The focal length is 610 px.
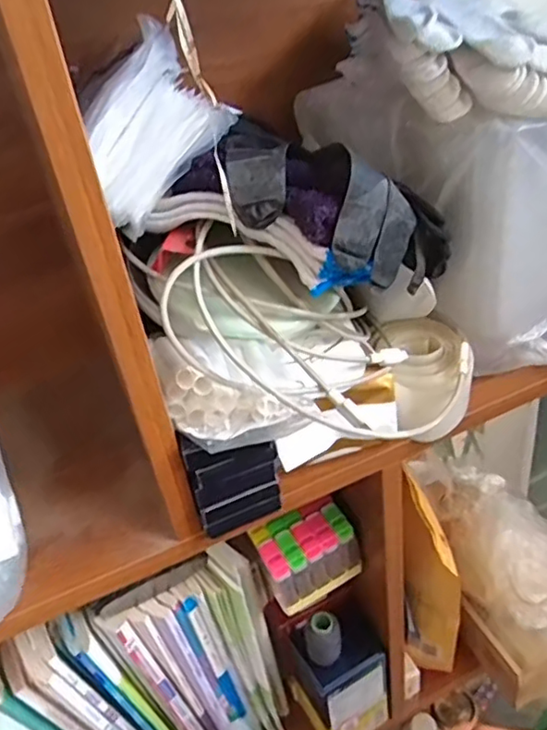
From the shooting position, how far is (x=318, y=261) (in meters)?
0.360

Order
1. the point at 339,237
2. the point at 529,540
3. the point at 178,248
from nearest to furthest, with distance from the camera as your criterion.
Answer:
the point at 339,237 → the point at 178,248 → the point at 529,540

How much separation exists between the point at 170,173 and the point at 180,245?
4.3 centimetres

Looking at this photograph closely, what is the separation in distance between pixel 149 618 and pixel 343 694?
210 millimetres

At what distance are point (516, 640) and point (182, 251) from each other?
1.713 ft

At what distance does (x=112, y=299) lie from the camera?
0.290m

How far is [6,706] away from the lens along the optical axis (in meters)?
0.441

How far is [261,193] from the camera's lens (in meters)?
0.351

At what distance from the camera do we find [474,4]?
1.323ft

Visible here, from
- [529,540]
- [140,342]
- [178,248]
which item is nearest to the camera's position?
[140,342]

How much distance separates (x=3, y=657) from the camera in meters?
0.450

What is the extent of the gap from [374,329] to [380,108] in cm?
15.8

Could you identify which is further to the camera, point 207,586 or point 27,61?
point 207,586

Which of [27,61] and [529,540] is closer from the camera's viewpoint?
[27,61]

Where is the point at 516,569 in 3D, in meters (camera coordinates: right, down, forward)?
(0.233, 0.195, 0.581)

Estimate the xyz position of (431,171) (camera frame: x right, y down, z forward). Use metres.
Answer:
(0.105, -0.128, 0.395)

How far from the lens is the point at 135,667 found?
1.647 feet

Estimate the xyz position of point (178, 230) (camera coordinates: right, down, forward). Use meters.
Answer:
(-0.060, -0.086, 0.387)

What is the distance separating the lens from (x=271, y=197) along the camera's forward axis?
351mm

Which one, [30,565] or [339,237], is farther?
[30,565]

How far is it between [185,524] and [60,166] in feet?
0.729

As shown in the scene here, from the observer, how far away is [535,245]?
0.415 meters

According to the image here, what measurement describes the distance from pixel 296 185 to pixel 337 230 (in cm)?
3.9
